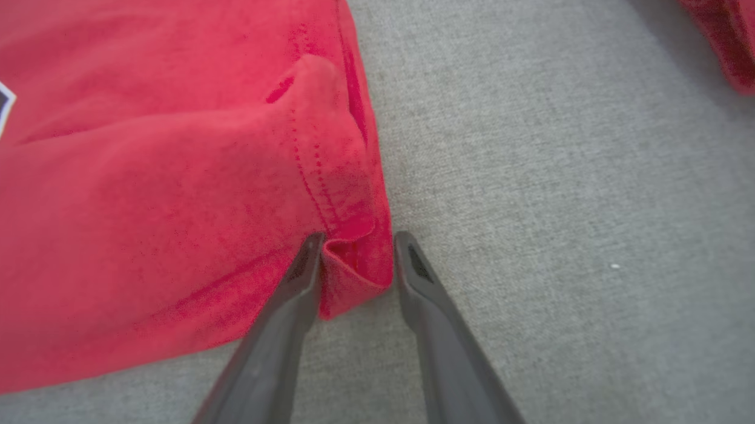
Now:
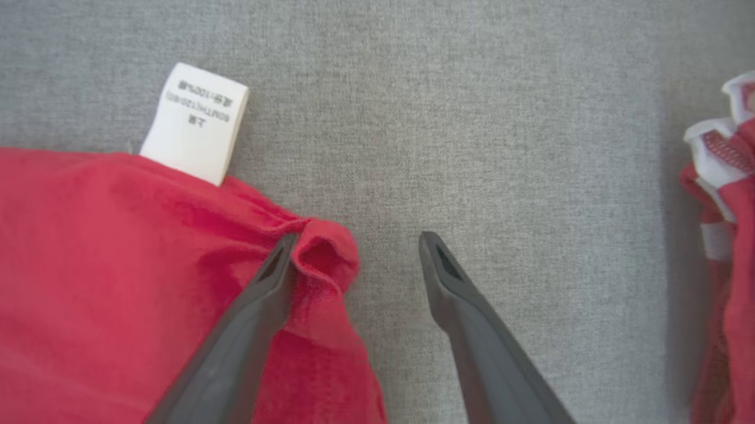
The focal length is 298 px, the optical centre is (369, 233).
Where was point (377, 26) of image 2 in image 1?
out of view
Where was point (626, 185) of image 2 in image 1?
out of view
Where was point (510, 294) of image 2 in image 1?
[463, 9]
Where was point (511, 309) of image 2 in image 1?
[469, 18]
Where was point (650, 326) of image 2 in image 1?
[627, 17]
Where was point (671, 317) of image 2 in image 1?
[645, 9]
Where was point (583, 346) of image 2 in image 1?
[561, 36]
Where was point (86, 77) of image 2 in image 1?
out of view
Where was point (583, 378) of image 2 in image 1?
[578, 62]
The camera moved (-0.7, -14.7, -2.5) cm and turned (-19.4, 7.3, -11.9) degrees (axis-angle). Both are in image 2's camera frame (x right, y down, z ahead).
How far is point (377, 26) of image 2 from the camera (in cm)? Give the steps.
In image 1: out of view, so can't triangulate
Estimated depth ≈ 11.1 cm
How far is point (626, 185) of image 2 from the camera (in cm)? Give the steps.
In image 1: out of view, so can't triangulate
Estimated depth ≈ 12.2 cm
